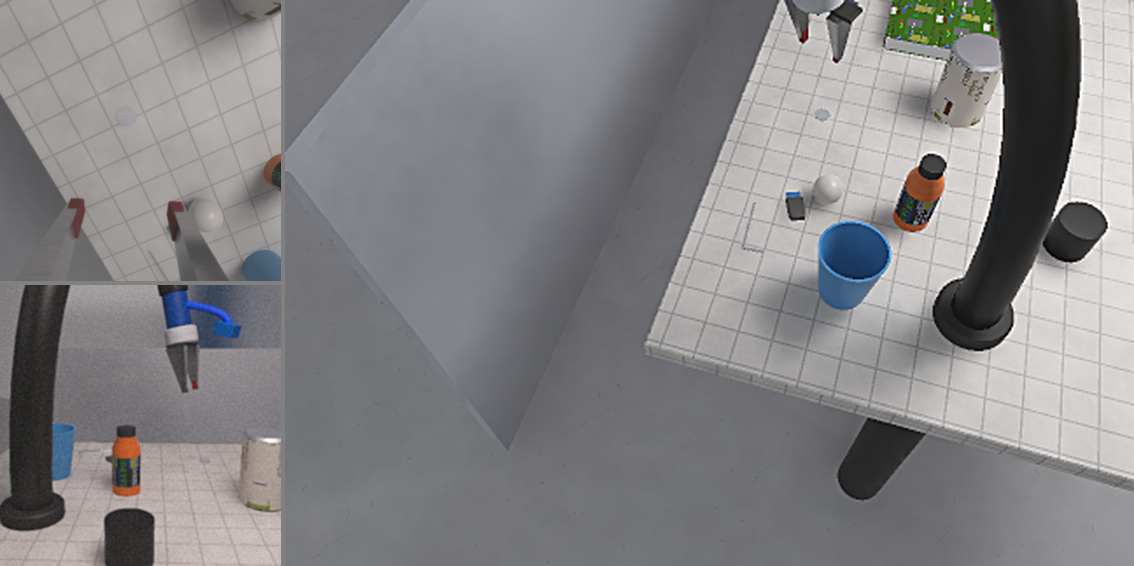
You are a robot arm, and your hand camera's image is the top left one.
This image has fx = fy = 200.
The depth of the spot at pixel x=23, y=203 is 68.4 centimeters.
The cup @ x=277, y=279 appears at a camera distance of 24.7 centimeters.
Going straight from the cup @ x=277, y=279 to the hex key @ x=163, y=273 covers 13.9 centimeters.
The distance from the camera to the hex key @ x=163, y=273 comes out to 29.2 centimeters.
The camera is separated from the spot at pixel x=40, y=228 by 70.9 centimeters.
